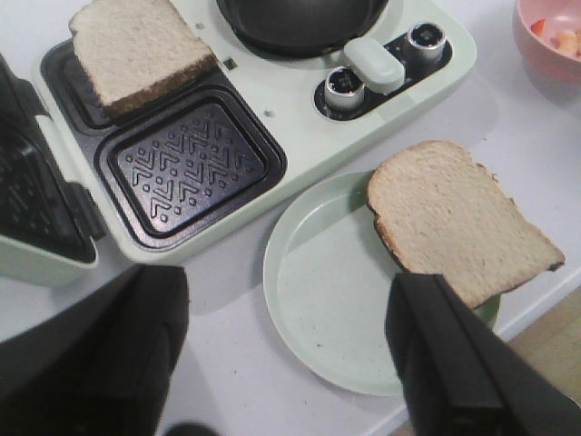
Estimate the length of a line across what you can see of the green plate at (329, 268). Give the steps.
Real size ≈ 16.5 cm
Edges: (329, 179), (332, 382)
Size in the image = √((332 - 329)² + (382 - 179)²) = 203 px
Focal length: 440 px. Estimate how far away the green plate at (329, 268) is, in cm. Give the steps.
Distance from the camera = focal length · real size / size in the image = 440 · 16.5 / 203 = 35.8 cm
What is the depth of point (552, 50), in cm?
39.3
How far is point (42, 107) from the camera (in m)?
0.389
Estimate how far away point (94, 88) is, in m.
0.389
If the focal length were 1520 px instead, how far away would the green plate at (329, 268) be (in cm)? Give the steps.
Distance from the camera = focal length · real size / size in the image = 1520 · 16.5 / 203 = 123.5 cm
